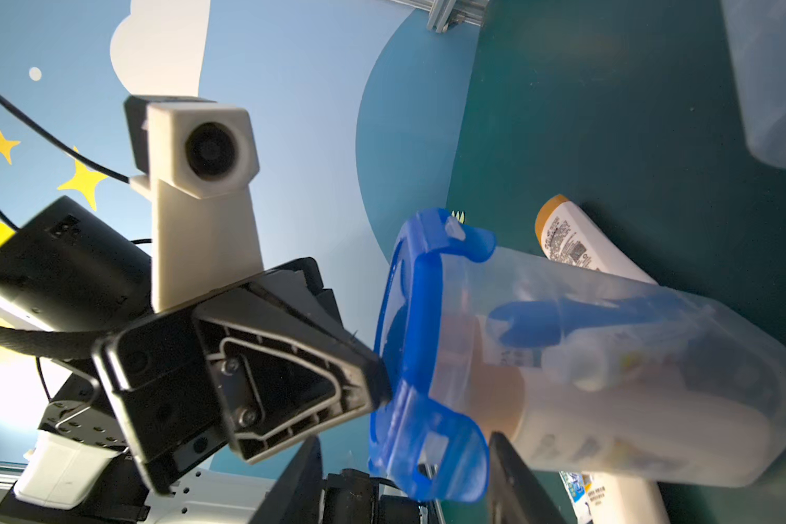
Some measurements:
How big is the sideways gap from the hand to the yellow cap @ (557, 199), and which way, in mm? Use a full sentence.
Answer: The side-to-side move that centers the gripper on the yellow cap @ (557, 199) is 119mm right.
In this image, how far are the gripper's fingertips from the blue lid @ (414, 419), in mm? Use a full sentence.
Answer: The distance from the fingertips to the blue lid @ (414, 419) is 10mm.
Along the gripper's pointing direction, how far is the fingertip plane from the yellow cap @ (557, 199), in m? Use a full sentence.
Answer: In the gripper's forward direction, the gap from the tips to the yellow cap @ (557, 199) measures 0.193m.
